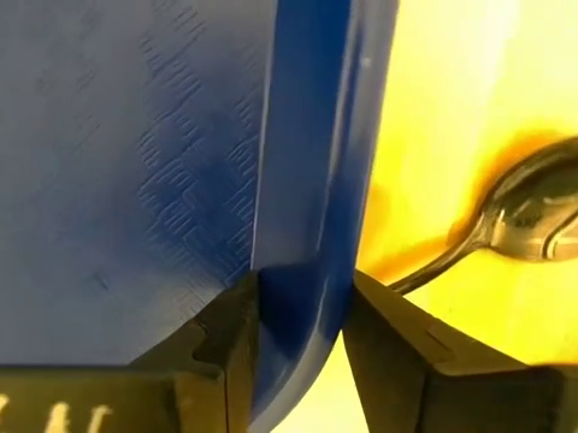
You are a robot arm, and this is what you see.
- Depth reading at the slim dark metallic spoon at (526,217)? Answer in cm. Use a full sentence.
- The scene depth at the slim dark metallic spoon at (526,217) is 11.4 cm.
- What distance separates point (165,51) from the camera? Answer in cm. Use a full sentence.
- Point (165,51) has a depth from the camera of 9.0 cm.
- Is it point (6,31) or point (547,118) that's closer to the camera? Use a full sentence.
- Of point (6,31) and point (547,118), the shallower in depth is point (6,31).
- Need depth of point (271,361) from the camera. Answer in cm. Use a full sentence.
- Point (271,361) sits 9.8 cm from the camera.
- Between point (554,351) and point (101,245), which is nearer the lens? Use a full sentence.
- Of point (101,245) and point (554,351), nearest the camera position is point (101,245).
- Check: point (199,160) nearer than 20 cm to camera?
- Yes
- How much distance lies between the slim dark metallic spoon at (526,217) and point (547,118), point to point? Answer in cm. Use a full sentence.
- The distance from the slim dark metallic spoon at (526,217) to point (547,118) is 2.7 cm.
